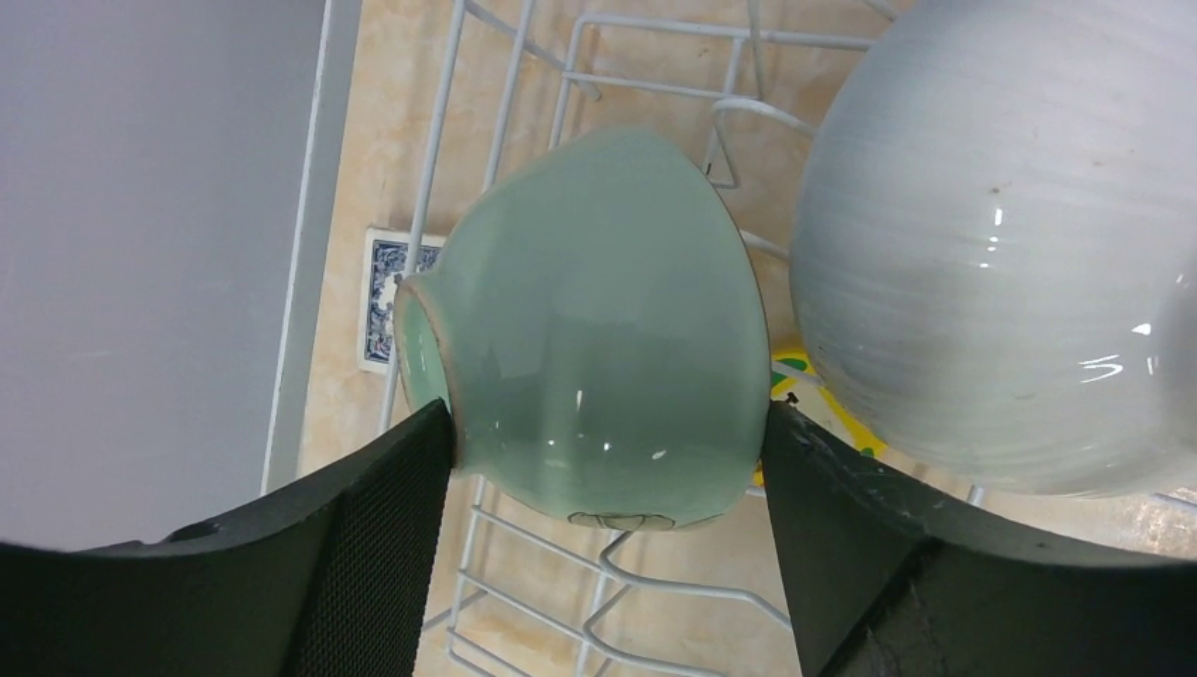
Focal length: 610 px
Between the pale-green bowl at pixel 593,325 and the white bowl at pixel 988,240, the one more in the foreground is the white bowl.
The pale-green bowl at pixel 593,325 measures 0.092 metres across.
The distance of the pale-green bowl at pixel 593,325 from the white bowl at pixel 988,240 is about 0.075 metres.
